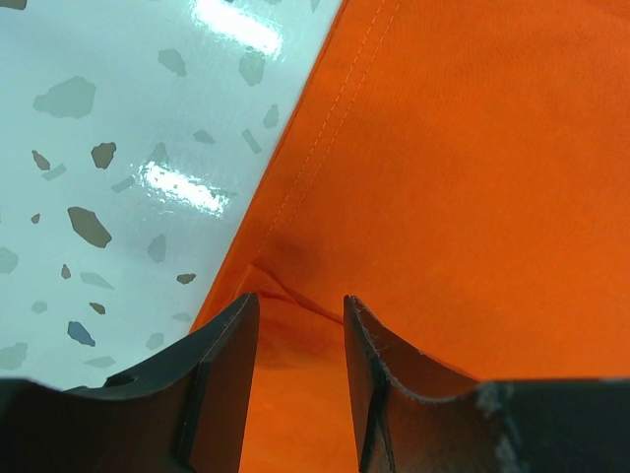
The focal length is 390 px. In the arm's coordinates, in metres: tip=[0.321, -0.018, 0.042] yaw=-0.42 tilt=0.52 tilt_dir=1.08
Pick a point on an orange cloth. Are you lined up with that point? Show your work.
Orange cloth: pixel (445, 184)
Spot straight below the gripper: (300, 270)
Gap right in the picture ≈ 0.064 m
Gap up in the picture ≈ 0.040 m
Picture right, in the arm's axes = (cos(yaw), sin(yaw)) = (cos(-0.42), sin(-0.42)) = (0.913, -0.408)
Picture up, in the arm's axes = (-sin(yaw), cos(yaw)) = (0.408, 0.913)
Move = gap right × picture right + gap up × picture up = 0.064 × (0.913, -0.408) + 0.040 × (0.408, 0.913) = (0.075, 0.010) m
Target = tip + move = (0.321, -0.018) + (0.075, 0.010) = (0.396, -0.008) m
Length of the move = √(0.075² + 0.010²) = 0.076 m
Lined up (within 0.02 m)? 0.076 ≥ 0.02, so no
